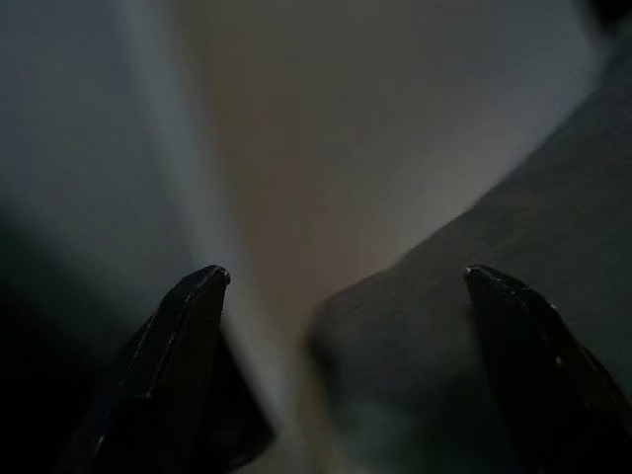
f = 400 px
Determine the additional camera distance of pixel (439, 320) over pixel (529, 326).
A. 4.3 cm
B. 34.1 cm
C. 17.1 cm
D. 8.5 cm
A
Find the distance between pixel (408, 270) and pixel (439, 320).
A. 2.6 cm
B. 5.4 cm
A
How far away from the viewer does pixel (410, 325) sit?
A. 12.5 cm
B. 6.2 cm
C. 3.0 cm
A
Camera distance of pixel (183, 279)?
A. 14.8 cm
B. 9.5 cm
B
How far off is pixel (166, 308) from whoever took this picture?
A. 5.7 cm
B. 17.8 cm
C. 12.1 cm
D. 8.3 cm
D
